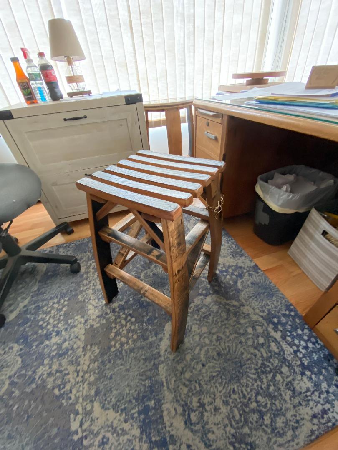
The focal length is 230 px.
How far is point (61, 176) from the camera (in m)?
1.209
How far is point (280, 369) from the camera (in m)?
0.738
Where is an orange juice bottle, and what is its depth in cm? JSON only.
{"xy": [23, 83], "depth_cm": 107.5}
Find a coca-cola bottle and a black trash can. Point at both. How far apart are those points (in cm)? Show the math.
Coca-cola bottle: pixel (49, 77), depth ~ 111.4 cm
Black trash can: pixel (276, 223), depth ~ 105.6 cm
Gap in the image plane ~ 127.3 cm
Depth gap = 111.4 - 105.6 = 5.8 cm
Total distance = sqrt(gap in the image plane**2 + depth gap**2) = sqrt(127.3**2 + 5.8**2) = 127.4 cm
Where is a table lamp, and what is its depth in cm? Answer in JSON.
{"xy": [67, 52], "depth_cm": 112.4}
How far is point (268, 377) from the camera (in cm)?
72.4
